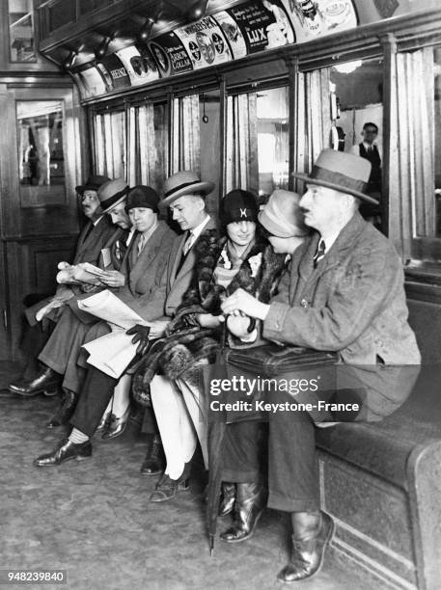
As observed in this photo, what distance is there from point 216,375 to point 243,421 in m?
0.26

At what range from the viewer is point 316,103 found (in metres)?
4.90

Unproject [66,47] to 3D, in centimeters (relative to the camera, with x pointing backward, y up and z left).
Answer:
(-746, 231, 144)

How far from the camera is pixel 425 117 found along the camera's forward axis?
13.5ft

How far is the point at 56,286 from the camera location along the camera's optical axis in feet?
26.7

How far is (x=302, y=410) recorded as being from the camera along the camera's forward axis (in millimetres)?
3469

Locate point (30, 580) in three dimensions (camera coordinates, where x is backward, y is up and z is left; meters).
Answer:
(-3.46, -1.23, 0.82)

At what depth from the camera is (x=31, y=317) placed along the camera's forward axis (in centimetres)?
639

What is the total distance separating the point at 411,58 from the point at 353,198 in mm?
924

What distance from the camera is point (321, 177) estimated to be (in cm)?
368

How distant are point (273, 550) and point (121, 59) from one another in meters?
4.87

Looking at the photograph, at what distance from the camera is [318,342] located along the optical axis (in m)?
3.50

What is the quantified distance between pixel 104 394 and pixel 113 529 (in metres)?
1.05

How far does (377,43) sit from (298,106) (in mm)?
854

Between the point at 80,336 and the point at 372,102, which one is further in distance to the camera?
the point at 80,336

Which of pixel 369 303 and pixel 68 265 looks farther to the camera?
pixel 68 265

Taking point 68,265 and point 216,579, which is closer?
point 216,579

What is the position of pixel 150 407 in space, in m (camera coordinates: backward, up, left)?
(-4.62, -0.65, 0.41)

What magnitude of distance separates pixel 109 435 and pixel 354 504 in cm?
238

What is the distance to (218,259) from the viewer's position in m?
4.71

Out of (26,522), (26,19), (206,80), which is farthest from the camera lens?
(26,19)

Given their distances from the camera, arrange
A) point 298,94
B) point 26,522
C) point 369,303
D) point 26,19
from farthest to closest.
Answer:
point 26,19 > point 298,94 > point 26,522 > point 369,303

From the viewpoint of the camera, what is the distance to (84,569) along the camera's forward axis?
11.8 ft
